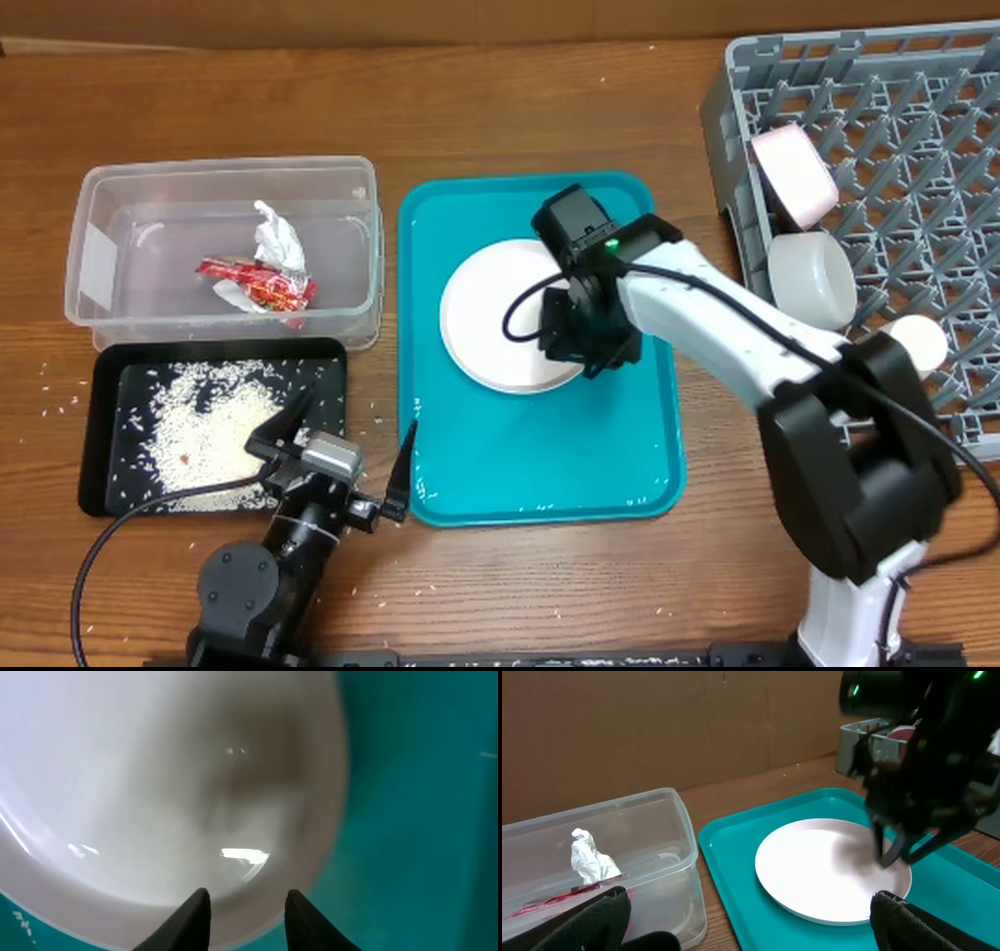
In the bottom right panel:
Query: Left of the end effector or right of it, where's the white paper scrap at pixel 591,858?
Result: Left.
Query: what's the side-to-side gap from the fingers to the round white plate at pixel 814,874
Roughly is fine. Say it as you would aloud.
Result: Right by three inches.
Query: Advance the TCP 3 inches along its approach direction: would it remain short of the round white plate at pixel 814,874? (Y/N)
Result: Y.
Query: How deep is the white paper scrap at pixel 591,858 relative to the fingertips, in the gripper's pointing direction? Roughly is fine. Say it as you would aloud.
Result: Six inches.
